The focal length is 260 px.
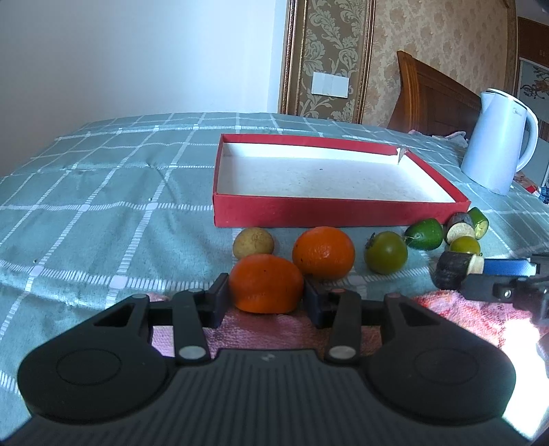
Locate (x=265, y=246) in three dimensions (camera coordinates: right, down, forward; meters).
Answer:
(-0.001, 0.021, 0.183)

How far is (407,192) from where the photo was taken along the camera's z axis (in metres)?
0.33

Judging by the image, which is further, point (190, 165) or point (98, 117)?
point (98, 117)

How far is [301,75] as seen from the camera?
0.82 m

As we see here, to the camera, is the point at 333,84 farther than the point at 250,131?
Yes

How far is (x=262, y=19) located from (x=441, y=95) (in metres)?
1.07

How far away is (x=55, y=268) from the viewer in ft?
0.51

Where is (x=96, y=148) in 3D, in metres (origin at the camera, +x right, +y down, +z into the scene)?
(-0.321, -0.128, 0.389)

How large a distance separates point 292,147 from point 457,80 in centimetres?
169.6

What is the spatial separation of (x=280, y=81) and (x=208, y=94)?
0.26 meters

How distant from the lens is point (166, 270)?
0.581 ft

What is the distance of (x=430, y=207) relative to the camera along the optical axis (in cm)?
23.9

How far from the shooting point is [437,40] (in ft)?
3.19

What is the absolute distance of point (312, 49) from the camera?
774 millimetres

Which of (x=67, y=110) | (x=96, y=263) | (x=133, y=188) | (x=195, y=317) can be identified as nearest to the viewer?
(x=195, y=317)

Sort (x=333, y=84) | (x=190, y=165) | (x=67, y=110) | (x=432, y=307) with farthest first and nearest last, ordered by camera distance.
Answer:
(x=333, y=84)
(x=67, y=110)
(x=190, y=165)
(x=432, y=307)

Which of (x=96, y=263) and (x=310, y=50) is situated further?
(x=310, y=50)

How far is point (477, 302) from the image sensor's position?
0.454 ft

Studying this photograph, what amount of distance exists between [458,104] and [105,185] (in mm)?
1827

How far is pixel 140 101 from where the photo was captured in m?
0.75

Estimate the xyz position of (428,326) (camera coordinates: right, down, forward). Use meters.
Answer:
(0.051, 0.035, 0.064)

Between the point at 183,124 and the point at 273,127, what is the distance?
0.637 ft

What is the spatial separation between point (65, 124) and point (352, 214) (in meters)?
0.98
